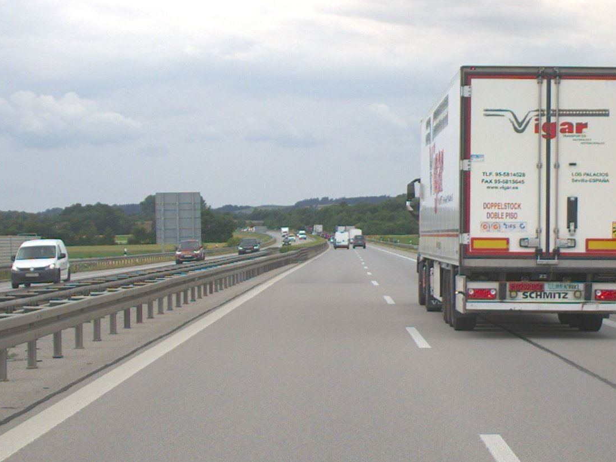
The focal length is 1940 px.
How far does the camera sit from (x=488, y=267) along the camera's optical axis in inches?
1073

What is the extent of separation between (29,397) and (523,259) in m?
11.0

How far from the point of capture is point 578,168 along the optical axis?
1076 inches

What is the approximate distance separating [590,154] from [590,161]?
10 cm

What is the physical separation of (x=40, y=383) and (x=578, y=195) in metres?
10.3

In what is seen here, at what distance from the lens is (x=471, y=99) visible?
30665mm

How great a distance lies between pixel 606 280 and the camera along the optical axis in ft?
90.6

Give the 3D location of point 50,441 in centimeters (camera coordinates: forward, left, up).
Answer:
(1414, 188, -152)

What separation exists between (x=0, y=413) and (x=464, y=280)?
59.3ft

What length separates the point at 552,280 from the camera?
27.6 metres

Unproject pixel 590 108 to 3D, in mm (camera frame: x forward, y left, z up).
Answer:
(27380, -4003, 1722)

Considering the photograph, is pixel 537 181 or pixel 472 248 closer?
pixel 537 181

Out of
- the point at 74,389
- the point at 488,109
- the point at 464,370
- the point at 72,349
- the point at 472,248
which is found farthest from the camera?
the point at 472,248

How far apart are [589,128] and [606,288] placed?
2.27 m

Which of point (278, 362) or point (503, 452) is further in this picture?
point (278, 362)

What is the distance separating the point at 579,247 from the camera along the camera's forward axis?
88.8 ft

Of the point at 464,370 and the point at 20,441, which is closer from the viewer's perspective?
the point at 20,441

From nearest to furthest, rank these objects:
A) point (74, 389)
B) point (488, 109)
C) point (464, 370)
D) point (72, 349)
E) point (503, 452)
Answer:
1. point (503, 452)
2. point (74, 389)
3. point (464, 370)
4. point (72, 349)
5. point (488, 109)

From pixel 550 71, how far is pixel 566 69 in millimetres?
2146

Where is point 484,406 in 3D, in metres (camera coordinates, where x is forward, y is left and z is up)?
(17.09, -1.56, -1.54)

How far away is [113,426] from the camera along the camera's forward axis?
15315 mm

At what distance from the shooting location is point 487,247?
27074 millimetres

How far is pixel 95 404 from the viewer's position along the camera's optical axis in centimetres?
1716
